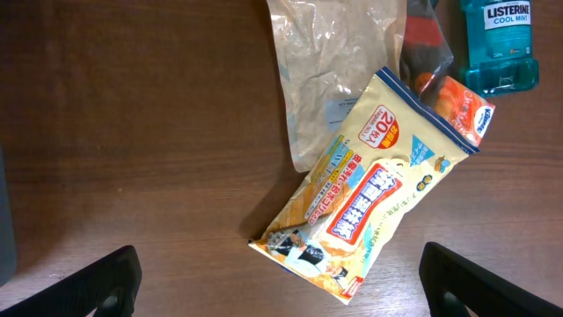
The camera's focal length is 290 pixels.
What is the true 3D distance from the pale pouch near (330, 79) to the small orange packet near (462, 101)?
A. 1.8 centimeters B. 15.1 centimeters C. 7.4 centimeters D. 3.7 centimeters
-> B.
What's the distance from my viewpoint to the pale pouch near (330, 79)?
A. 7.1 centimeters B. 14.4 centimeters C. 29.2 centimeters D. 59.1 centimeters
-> C.
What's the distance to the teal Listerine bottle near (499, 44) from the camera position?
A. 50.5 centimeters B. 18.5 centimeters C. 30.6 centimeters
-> C.
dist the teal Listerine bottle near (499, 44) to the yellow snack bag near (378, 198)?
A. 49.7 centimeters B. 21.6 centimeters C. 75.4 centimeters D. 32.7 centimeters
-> B.
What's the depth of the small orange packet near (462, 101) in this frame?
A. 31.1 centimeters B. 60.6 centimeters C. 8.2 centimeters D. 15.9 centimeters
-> A.
